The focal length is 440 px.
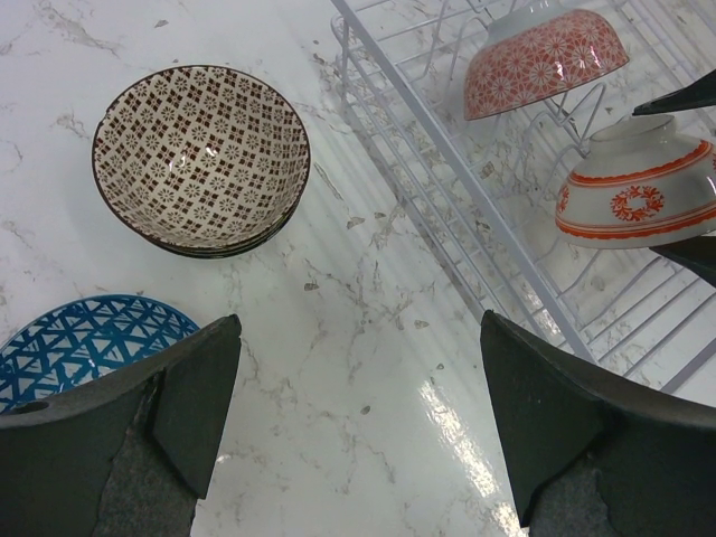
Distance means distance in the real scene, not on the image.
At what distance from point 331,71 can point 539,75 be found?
177 millimetres

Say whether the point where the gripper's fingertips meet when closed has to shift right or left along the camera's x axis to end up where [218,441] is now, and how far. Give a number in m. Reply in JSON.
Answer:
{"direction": "left", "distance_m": 0.041}

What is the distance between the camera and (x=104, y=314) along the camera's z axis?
23.9 cm

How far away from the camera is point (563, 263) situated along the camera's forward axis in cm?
36.8

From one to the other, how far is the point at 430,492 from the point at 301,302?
6.12 inches

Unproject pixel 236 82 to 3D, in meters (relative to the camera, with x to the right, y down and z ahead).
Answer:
(-0.078, -0.114, 0.265)

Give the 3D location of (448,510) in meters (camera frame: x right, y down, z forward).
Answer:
(0.056, 0.161, 0.291)

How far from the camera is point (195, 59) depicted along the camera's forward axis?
0.350 meters

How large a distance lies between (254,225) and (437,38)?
272mm

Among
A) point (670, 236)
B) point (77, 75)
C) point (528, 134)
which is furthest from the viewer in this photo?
point (528, 134)

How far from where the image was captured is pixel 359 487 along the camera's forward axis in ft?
0.931

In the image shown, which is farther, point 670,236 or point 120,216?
point 670,236

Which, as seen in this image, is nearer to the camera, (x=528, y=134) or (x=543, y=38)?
(x=543, y=38)

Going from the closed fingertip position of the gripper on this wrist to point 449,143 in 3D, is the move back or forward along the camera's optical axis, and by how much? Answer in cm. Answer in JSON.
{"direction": "forward", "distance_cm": 8.5}

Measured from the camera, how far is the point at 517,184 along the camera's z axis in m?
0.382

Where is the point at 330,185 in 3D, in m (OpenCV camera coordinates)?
(-0.026, -0.066, 0.343)

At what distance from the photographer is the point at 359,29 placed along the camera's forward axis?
0.250 meters

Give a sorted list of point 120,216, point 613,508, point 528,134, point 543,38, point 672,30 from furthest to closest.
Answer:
point 672,30, point 528,134, point 543,38, point 120,216, point 613,508

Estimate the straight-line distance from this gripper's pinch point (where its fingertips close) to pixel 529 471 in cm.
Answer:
6.8

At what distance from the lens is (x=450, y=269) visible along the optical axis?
13.54 inches

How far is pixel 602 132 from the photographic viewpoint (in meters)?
0.296

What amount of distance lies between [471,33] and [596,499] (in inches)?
17.56

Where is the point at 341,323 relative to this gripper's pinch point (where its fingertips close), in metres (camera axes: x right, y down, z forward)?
(-0.014, 0.020, 0.163)

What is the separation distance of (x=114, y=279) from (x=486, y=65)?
288 mm

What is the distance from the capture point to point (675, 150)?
10.21 inches

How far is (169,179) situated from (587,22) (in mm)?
285

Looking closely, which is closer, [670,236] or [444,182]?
[670,236]
